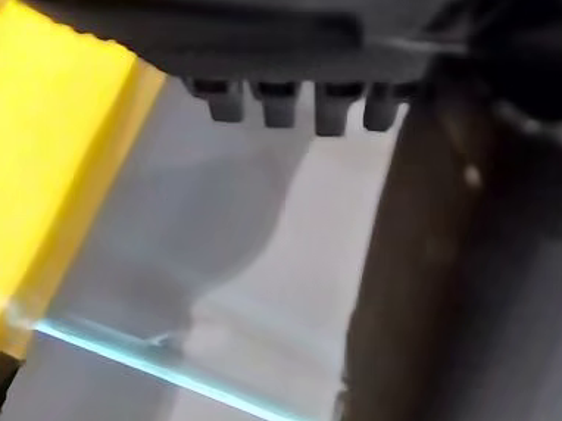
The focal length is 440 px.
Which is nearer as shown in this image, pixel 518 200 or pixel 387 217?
pixel 518 200

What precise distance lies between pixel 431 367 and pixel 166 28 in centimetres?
5.5

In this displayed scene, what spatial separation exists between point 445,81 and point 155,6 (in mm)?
37

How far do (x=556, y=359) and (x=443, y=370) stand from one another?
0.041ft

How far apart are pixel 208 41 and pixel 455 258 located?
4.2cm

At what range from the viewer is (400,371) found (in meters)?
0.062

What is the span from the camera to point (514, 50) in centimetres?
5.0

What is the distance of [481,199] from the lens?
47mm

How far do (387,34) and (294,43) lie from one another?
0.039ft

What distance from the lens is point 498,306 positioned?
0.049m

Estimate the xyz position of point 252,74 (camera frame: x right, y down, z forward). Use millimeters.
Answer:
(-5, -22, 71)

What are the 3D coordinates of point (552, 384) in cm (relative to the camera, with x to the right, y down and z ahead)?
(3.1, 2.0, 5.1)

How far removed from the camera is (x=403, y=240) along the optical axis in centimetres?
6.3

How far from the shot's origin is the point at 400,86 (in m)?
0.070

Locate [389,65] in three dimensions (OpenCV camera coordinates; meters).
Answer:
(0.015, -0.020, 0.060)

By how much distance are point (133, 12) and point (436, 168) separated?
0.139ft

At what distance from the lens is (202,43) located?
60 millimetres

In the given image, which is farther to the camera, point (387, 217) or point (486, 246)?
point (387, 217)

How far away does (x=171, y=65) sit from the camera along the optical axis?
0.229ft

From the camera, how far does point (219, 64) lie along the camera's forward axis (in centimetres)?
6.7
